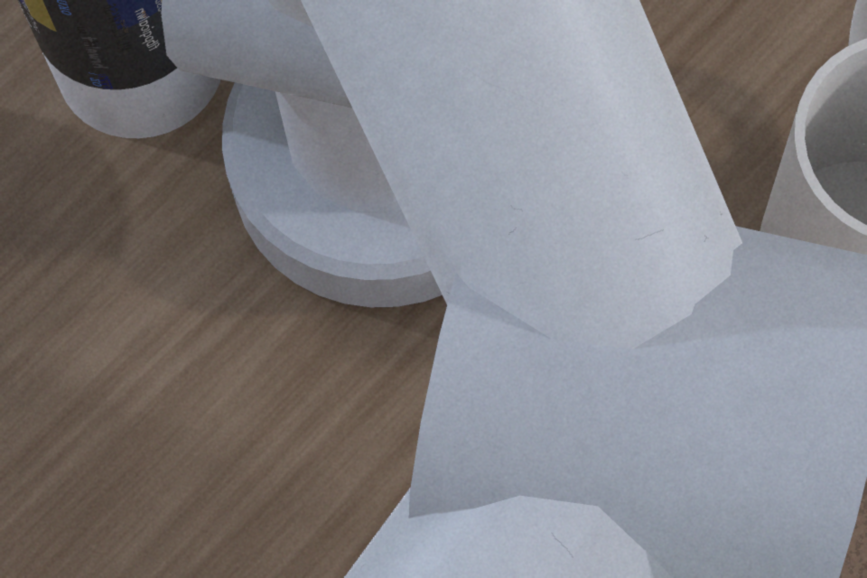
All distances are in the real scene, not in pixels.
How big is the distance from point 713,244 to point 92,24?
0.966ft

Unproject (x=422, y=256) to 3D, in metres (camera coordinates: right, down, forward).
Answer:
(-0.004, -0.011, 0.676)

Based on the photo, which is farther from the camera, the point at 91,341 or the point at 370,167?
the point at 91,341

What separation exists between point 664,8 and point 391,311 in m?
0.148

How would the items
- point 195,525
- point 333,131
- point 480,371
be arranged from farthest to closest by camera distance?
1. point 195,525
2. point 333,131
3. point 480,371

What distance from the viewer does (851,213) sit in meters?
0.710

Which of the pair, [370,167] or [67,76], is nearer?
[370,167]

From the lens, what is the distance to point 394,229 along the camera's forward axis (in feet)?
2.230

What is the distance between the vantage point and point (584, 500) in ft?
1.355

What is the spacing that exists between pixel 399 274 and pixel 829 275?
0.898ft

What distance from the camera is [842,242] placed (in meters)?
0.623

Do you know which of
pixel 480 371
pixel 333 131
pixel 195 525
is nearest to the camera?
pixel 480 371

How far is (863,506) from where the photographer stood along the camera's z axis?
675 mm

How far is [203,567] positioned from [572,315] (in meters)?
0.304

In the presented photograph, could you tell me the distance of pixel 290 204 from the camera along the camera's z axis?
0.684 metres

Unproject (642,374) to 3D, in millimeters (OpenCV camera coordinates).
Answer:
(41, 17, 406)

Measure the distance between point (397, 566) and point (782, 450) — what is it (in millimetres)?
81

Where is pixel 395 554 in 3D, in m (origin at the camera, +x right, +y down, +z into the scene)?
(-0.008, 0.054, 0.427)

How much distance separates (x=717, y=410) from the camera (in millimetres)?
404

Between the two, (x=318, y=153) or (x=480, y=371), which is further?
(x=318, y=153)

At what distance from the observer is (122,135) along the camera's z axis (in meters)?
0.730

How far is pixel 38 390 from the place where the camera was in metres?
0.702
